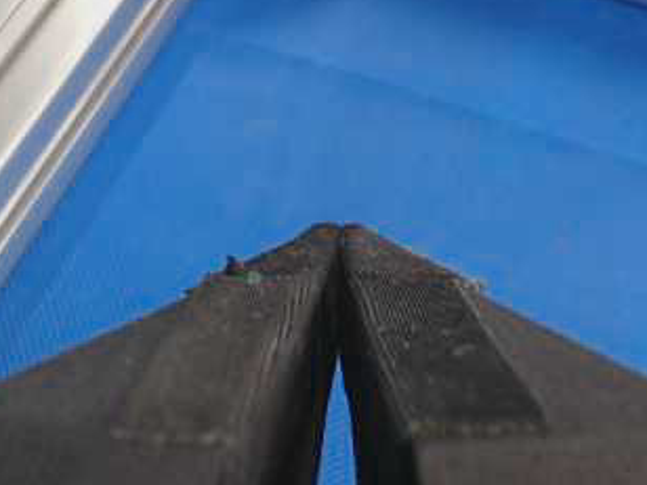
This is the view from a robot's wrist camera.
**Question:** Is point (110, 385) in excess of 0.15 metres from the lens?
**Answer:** No.

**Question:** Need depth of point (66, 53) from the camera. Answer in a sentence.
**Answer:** The camera is 0.269 metres from point (66, 53).

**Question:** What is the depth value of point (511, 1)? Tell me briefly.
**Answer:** 0.318 metres or so.

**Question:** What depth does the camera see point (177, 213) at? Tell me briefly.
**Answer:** Depth: 0.275 metres.

